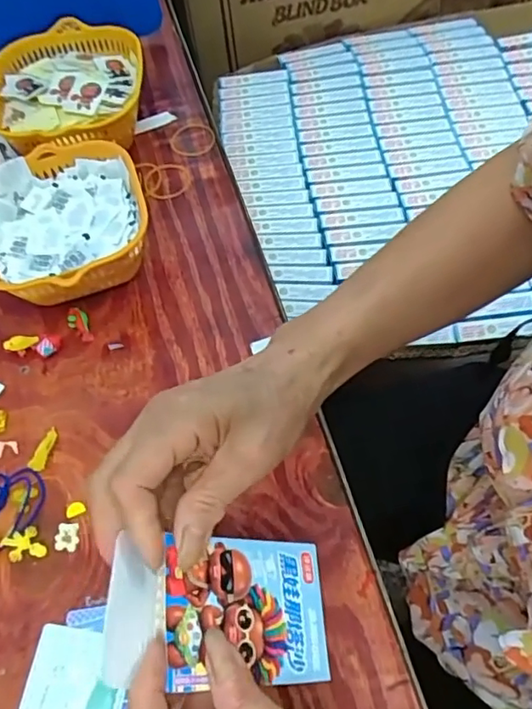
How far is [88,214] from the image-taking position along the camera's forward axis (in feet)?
1.560

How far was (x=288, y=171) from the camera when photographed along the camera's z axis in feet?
2.223

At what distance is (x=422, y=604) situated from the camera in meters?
0.397

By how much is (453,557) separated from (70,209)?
0.400 m

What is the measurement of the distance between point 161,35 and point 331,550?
564 millimetres

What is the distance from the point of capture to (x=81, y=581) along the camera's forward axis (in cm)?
37.2

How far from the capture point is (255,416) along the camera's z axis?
27.4 centimetres

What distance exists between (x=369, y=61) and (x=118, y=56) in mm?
354

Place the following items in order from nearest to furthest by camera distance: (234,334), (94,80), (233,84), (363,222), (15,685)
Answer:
(15,685) < (234,334) < (94,80) < (363,222) < (233,84)

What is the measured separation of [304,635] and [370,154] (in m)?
0.557

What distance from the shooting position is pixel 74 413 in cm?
43.3

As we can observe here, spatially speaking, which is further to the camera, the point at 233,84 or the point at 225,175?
the point at 233,84

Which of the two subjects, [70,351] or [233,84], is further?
[233,84]

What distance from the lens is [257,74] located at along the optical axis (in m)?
0.752

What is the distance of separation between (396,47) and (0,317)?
62.1 centimetres

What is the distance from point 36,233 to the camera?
0.473 metres

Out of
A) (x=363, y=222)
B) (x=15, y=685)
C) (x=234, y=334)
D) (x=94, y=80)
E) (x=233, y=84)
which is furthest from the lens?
(x=233, y=84)

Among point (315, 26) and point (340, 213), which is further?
point (315, 26)

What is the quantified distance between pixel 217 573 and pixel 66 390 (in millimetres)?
227

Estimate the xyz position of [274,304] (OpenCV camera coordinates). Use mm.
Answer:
(7, -41, 468)

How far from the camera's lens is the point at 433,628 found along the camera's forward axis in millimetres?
387

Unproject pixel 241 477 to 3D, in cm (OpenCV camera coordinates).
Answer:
(-1.1, 5.8, 27.1)

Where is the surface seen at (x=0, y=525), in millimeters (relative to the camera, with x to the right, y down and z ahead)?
(-181, 117, 390)
